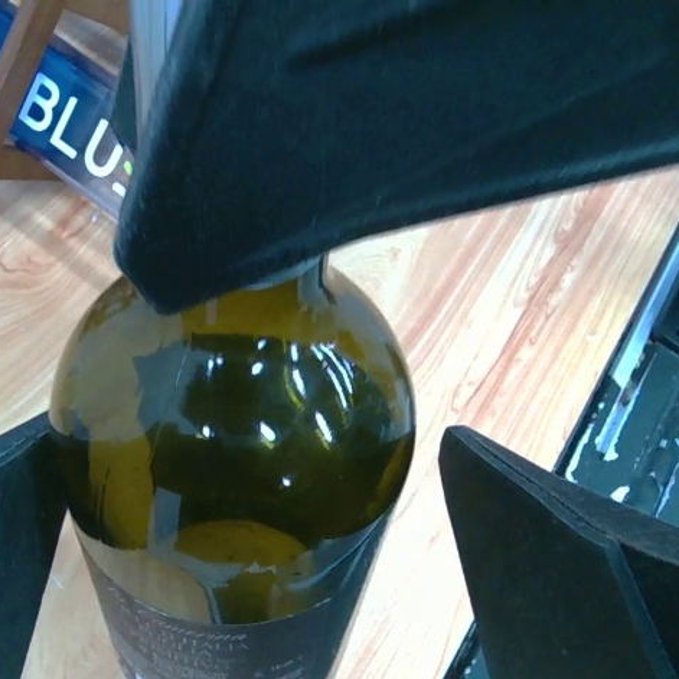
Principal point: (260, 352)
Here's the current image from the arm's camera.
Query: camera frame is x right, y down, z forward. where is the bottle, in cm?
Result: -0.4, 0.8, 9.7
